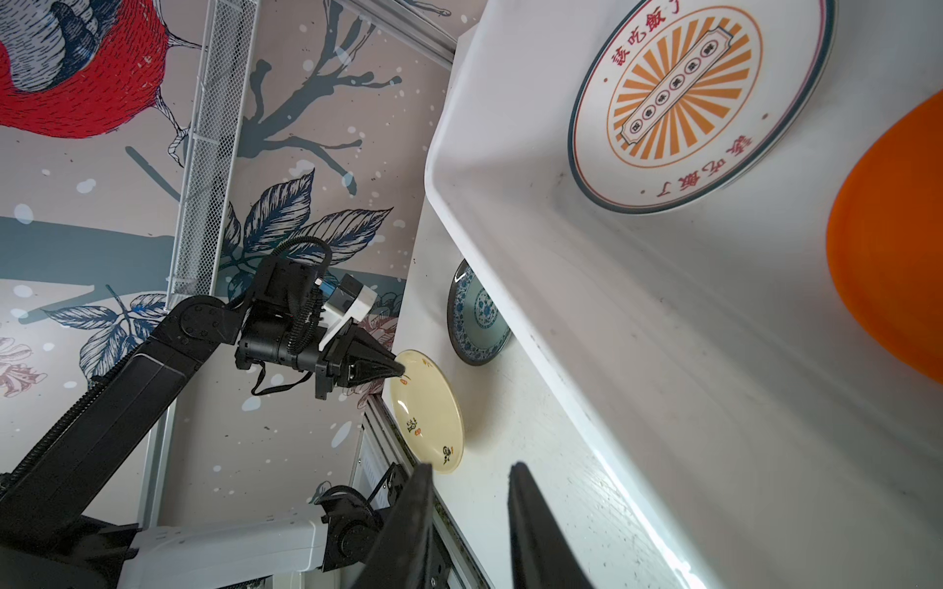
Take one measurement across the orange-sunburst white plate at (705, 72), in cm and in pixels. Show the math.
True size ≈ 17.4 cm
Edge pixels: (574, 106), (801, 106)
Size in the image = 801 - 574 = 227 px
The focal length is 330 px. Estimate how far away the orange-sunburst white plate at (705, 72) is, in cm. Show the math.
Depth = focal length · true size / size in the image = 330 · 17.4 / 227 = 25.3 cm
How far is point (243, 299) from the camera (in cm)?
42.3
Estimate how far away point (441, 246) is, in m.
0.588
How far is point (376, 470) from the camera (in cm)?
68.6
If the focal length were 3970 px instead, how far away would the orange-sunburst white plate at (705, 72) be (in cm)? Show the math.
Depth = focal length · true size / size in the image = 3970 · 17.4 / 227 = 304.3 cm
